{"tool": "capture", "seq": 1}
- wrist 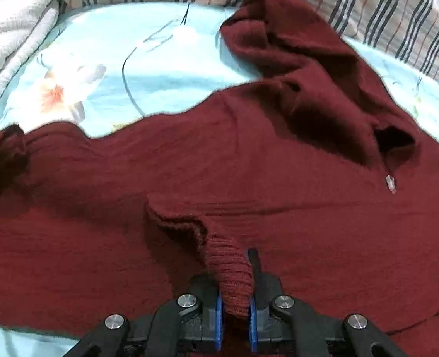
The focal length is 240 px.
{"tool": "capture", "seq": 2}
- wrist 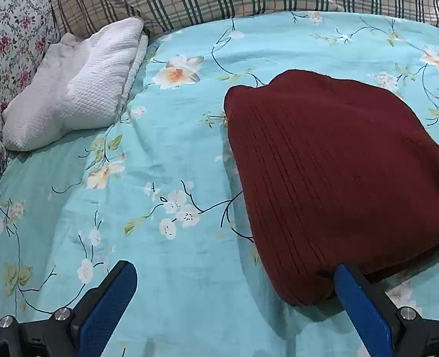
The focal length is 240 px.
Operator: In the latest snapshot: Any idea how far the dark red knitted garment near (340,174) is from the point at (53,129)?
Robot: about 0.474 m
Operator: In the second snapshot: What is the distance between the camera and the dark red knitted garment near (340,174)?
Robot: about 0.158 m
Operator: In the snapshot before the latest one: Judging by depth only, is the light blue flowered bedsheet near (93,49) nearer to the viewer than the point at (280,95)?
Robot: no
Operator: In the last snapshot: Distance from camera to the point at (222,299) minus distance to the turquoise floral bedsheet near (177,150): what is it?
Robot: about -0.122 m
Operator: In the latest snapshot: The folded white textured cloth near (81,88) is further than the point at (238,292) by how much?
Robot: about 0.177 m
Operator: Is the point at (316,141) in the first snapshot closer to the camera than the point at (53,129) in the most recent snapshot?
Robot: yes
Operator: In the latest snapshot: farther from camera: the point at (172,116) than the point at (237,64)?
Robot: no
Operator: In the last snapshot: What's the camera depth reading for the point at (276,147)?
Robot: about 0.185 m
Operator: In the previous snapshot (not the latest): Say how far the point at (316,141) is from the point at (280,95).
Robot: about 0.051 m
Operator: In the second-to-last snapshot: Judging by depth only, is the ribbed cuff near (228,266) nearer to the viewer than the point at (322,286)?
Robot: yes
